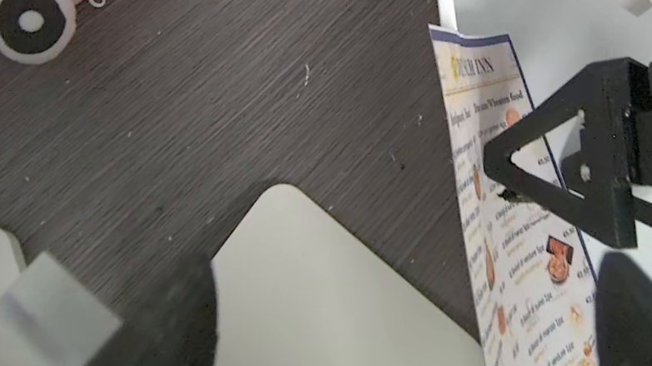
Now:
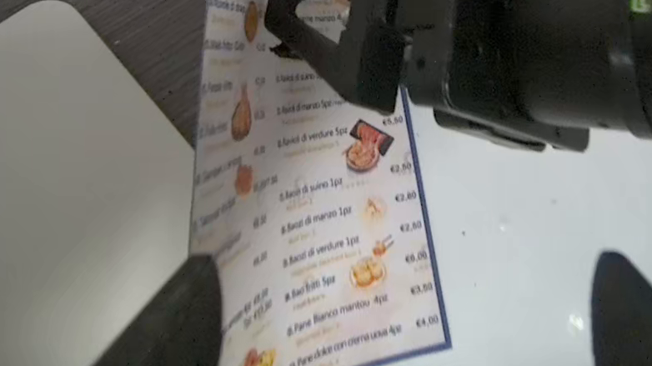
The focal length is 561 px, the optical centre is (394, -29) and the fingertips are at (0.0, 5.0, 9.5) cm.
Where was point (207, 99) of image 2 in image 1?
[473, 269]
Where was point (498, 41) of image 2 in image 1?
out of view
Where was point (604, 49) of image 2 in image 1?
out of view
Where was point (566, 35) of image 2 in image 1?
out of view
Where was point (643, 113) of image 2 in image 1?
out of view
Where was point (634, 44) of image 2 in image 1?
out of view
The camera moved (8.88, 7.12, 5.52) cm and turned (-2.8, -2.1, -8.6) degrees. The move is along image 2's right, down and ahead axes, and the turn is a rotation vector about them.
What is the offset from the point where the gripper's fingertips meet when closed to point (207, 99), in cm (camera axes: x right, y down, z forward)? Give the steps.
Match in image 1: (473, 269)
Lens distortion: small
Without the rotation = (473, 269) rotated by (2.8, 2.1, 8.6) degrees = (449, 246)
Shift in x = 449 - 207 = 242 px
Pixels from centre = 449 - 394 = 55 px
Depth = (focal length * move right - pixels from centre * move ahead) / shift = (561 * 8.88 - 55 * 5.52) / 242 = (4981.68 - 303.6) / 242 = 4678.08 / 242 = 19.3 cm
Right of the camera ~ -6.4 cm
Down from the camera ~ 4.2 cm
From the fingertips = (right, down, depth) - fingertips = (-6.4, 4.2, 19.3) - (0.0, 5.0, 9.5) = (-6.4, -0.8, 9.8) cm
Between the fingers? no
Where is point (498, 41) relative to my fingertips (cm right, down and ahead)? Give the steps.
Match in image 1: out of view, so can't triangulate
Depth by eye ~ 16.4 cm
Right of the camera ~ 3.0 cm
Down from the camera ~ 1.9 cm
From the fingertips = (right, down, depth) - fingertips = (3.0, 1.9, 16.4) - (0.0, 5.0, 9.5) = (3.0, -3.1, 6.9) cm
Between the fingers? no
